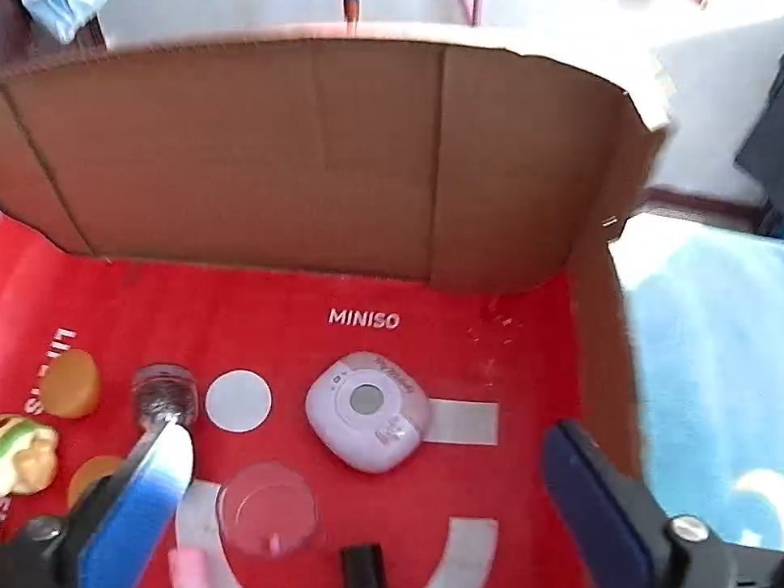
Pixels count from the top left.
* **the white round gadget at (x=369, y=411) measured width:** 4.9 cm
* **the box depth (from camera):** 19.5 cm
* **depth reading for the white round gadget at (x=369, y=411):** 19.5 cm
